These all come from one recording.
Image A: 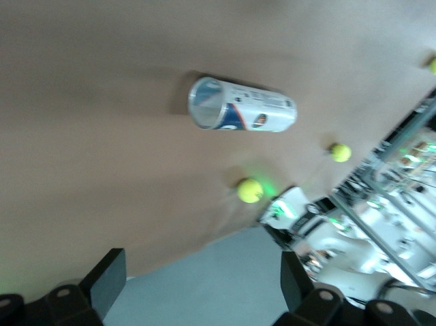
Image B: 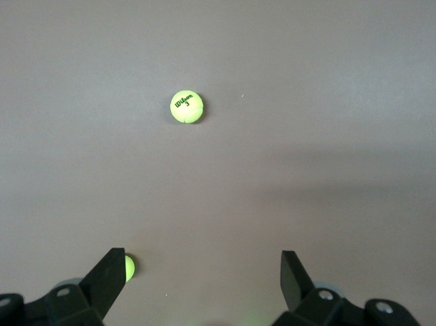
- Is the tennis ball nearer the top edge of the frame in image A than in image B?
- No.
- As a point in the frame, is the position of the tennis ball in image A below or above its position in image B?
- Below.
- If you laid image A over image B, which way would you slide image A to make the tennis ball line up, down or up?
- Up.
